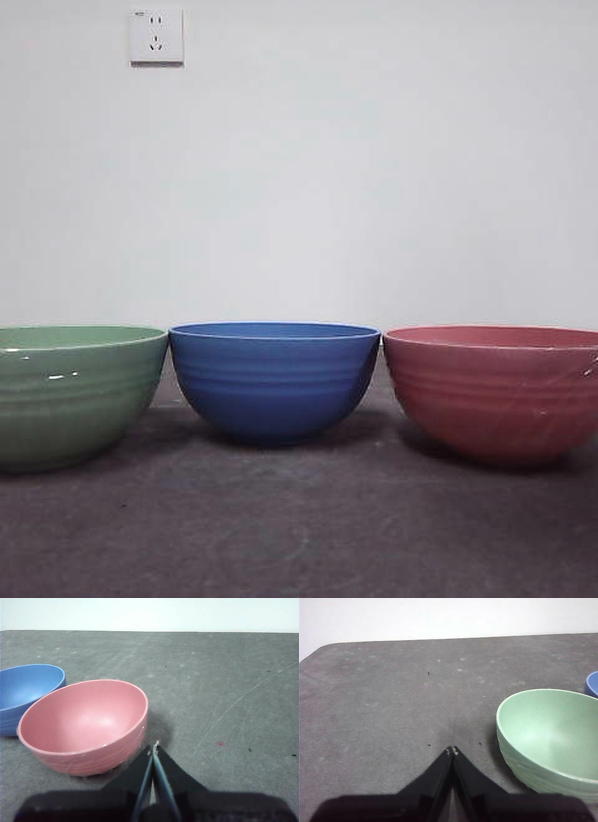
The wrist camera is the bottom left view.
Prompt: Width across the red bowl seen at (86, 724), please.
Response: I'd estimate 13.3 cm.

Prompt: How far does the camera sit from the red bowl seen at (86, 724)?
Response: The depth is 31.7 cm.

